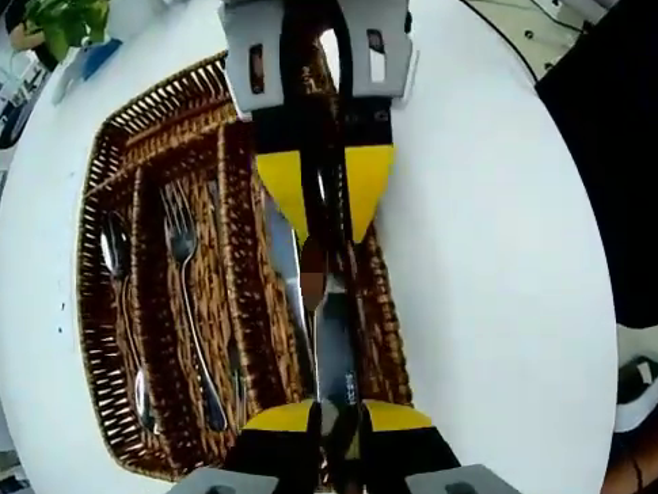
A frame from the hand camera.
Which of the spot at 280,239 and the spot at 333,250 is at the greater distance from the camera? Reply in plain English.
Answer:
It's the spot at 280,239.
Give me the depth of the spot at 347,68. Reply in plain English.
Answer:
The spot at 347,68 sits about 4.2 inches away.
Please compute the straight-line distance between the spot at 421,186 and the spot at 333,250. Reply in plain English.
Answer:
Estimated: 4.0 inches.
Which has more distance from the camera: the spot at 421,186 or the spot at 430,352? Reply in plain English.
Answer:
The more distant is the spot at 421,186.
